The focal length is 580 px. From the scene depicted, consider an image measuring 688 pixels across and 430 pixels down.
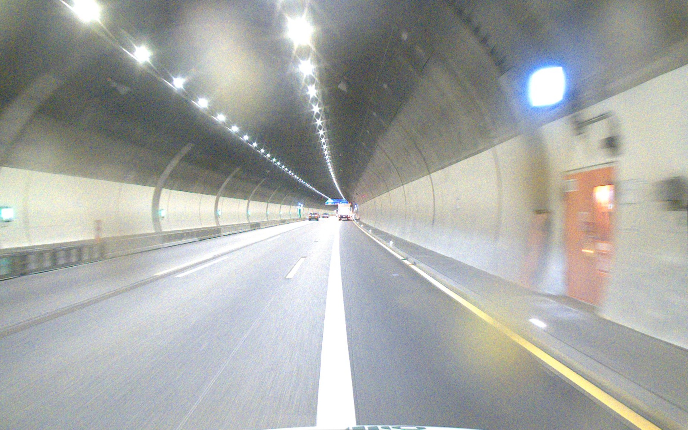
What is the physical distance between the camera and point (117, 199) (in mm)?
33441

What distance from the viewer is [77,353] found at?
6.23 meters

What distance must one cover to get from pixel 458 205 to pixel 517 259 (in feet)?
23.6

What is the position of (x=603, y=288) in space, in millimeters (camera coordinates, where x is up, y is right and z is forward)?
(-1127, 3873, 8822)

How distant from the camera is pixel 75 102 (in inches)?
918

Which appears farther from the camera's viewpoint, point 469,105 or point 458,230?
point 458,230

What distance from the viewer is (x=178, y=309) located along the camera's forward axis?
9258 millimetres

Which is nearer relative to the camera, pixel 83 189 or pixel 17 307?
pixel 17 307

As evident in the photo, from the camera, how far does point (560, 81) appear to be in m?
9.02

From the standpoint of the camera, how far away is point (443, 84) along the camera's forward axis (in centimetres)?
1557

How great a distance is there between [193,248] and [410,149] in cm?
1033

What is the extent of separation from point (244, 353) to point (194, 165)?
40609 millimetres

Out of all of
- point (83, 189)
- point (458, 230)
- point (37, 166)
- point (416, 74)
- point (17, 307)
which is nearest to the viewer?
point (17, 307)

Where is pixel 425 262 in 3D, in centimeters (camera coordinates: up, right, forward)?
(-145, 225, 1726)

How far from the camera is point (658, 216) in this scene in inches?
288

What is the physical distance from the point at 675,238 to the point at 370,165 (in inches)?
1549

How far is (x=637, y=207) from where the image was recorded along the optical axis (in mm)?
7835

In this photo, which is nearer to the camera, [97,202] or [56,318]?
[56,318]

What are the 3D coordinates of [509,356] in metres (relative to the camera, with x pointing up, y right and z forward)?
(-1.50, 1.73, 6.28)

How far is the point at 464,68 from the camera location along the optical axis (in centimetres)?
1352

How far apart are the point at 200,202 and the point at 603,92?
159ft

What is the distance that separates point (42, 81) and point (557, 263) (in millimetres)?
18480

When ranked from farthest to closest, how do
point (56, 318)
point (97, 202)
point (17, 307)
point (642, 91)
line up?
point (97, 202) → point (17, 307) → point (56, 318) → point (642, 91)
